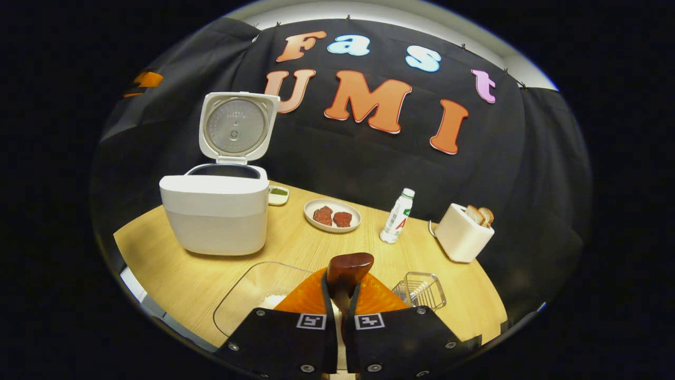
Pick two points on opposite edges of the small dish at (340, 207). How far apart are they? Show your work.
Actual size: about 20.1 cm
Edge pixels: (304, 212), (361, 220)
Size in pixels = sqrt((361 - 304)^2 + (220 - 212)^2) = 58 px
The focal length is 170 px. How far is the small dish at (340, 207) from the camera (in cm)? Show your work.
Distance from the camera = focal length * actual size / size in pixels = 170 * 20.1 / 58 = 58.9 cm
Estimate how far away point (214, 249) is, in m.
0.255
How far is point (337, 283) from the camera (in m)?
0.101
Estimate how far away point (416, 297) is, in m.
0.252
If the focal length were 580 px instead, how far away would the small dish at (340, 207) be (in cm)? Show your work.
Distance from the camera = focal length * actual size / size in pixels = 580 * 20.1 / 58 = 201.0 cm
